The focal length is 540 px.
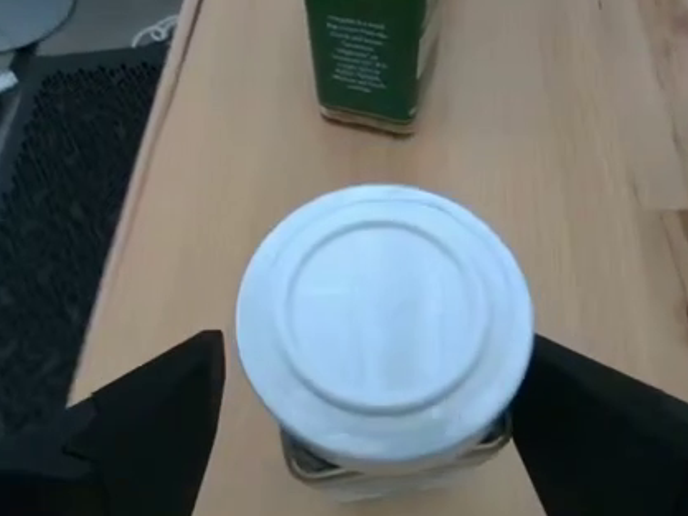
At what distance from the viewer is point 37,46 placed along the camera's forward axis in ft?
5.327

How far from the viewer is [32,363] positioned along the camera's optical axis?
0.534m

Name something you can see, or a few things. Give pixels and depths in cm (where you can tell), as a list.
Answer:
- white-lidded jar [383,320]: 8.3 cm
- shelf [561,139]

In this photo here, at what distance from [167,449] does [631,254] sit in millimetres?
360

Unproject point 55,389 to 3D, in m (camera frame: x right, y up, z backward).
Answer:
(-0.290, -0.133, -0.520)

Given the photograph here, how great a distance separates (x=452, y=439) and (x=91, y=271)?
583 mm

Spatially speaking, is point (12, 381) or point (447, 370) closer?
point (447, 370)

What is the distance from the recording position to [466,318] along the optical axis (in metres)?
0.083

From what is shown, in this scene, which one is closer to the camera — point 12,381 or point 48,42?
point 12,381

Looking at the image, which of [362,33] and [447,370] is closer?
[447,370]

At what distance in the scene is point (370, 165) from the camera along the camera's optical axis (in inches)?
8.79

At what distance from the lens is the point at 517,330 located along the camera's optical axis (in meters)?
0.084

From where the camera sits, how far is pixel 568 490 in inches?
3.25

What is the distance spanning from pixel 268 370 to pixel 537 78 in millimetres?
210

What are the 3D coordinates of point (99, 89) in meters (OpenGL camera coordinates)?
(-0.333, 0.229, -0.709)

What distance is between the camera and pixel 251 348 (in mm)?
85

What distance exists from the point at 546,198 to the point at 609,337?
0.167 metres

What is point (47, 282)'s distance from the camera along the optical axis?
0.576m
